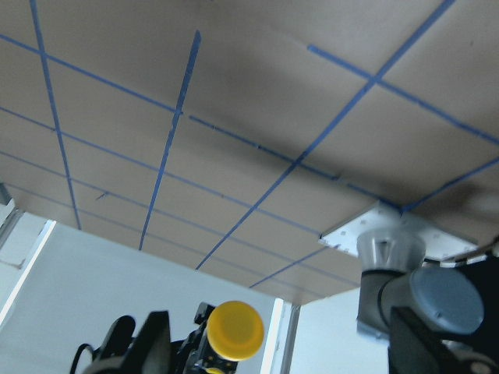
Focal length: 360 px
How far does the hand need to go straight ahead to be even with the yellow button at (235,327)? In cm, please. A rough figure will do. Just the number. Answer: 13
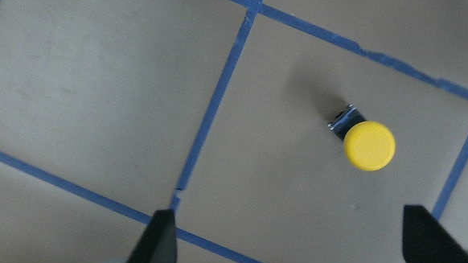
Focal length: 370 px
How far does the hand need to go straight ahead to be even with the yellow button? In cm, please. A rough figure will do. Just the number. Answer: 12
